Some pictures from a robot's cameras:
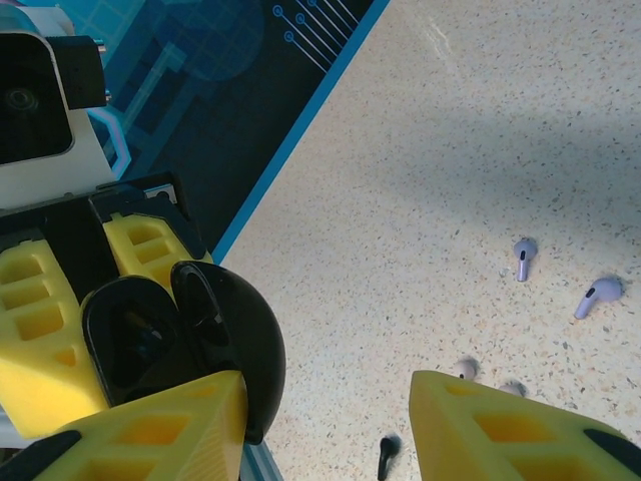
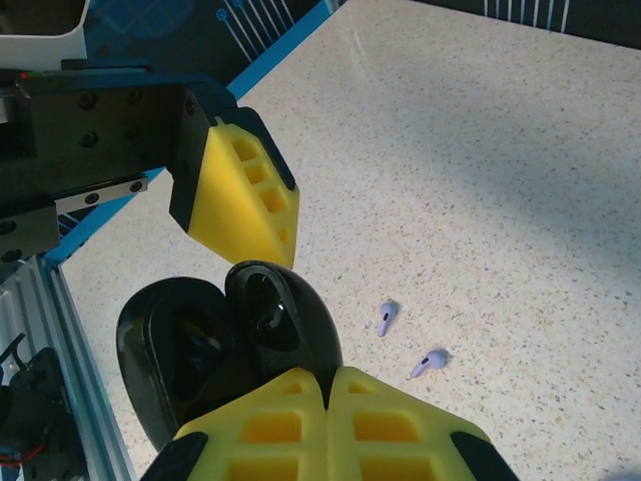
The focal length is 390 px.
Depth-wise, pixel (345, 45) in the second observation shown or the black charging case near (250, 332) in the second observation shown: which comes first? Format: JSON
{"answer": "black charging case near (250, 332) in the second observation shown"}
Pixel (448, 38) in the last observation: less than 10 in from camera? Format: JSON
{"answer": false}
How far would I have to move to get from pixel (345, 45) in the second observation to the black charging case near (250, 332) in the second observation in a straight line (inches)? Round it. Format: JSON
{"answer_in": 25}
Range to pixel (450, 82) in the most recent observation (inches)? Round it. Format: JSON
{"answer_in": 20}
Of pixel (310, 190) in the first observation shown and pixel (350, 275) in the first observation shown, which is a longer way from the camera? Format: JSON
{"answer": "pixel (310, 190) in the first observation shown"}
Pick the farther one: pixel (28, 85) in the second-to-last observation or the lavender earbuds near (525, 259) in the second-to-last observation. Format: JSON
{"answer": "lavender earbuds near (525, 259) in the second-to-last observation"}
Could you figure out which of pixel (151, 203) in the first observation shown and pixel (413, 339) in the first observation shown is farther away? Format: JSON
{"answer": "pixel (413, 339) in the first observation shown"}
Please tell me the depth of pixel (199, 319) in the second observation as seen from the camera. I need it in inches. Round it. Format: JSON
{"answer_in": 3}
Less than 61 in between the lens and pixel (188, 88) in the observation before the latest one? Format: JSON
{"answer": true}
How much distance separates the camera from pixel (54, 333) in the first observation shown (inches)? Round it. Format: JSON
{"answer_in": 4}
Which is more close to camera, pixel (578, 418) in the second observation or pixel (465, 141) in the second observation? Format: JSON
{"answer": "pixel (578, 418) in the second observation"}
